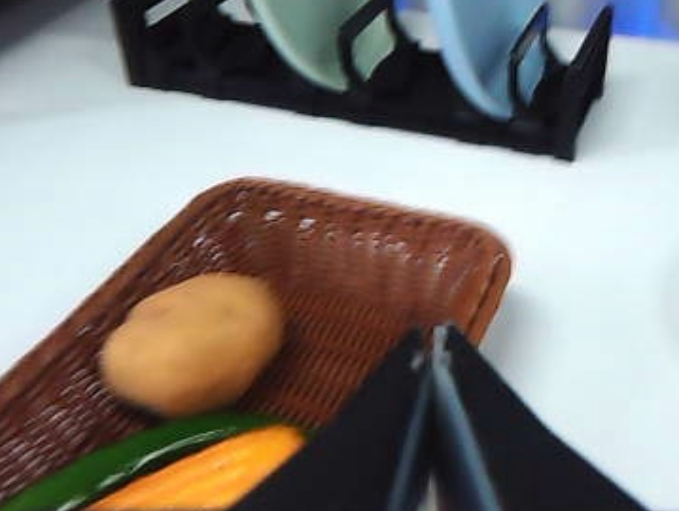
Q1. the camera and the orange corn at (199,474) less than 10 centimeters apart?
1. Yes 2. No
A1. 2.

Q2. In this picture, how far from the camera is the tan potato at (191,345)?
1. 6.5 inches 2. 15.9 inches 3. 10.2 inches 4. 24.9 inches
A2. 2.

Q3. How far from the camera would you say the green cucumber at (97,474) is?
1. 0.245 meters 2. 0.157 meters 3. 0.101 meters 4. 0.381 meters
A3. 4.

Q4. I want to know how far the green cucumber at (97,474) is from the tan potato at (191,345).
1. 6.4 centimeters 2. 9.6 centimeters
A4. 1.

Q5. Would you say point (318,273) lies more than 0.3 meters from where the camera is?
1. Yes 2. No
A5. 1.

